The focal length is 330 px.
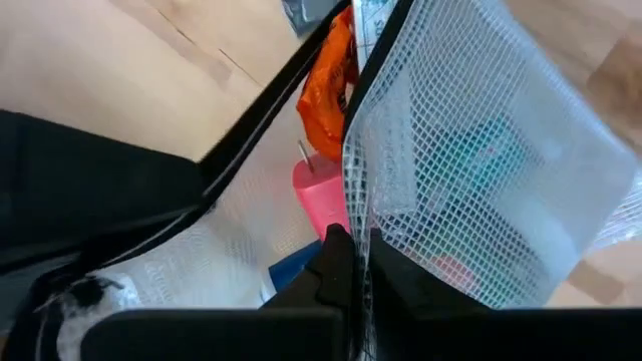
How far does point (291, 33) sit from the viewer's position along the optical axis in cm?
20.5

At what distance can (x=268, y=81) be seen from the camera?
0.212m

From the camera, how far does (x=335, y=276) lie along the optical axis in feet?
0.232

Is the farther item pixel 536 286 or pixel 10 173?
pixel 536 286

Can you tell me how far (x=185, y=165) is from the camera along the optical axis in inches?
3.16

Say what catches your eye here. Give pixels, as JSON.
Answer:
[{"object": "mesh pouch", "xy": [482, 171]}]

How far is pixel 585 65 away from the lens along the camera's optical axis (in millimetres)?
179

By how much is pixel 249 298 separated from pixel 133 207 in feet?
0.601

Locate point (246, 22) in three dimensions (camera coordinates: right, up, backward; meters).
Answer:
(-0.050, 0.104, -0.210)

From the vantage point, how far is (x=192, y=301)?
0.247 meters

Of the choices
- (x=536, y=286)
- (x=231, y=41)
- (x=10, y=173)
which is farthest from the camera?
(x=231, y=41)

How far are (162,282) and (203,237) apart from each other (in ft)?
0.173

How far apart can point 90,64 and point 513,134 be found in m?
0.282

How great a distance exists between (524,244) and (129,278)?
272 mm

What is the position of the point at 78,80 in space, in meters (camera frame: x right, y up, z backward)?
(-0.181, 0.076, -0.237)

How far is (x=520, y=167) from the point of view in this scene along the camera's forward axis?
16.9 centimetres

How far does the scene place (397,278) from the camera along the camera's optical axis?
6.9cm

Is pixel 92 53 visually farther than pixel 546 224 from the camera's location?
Yes
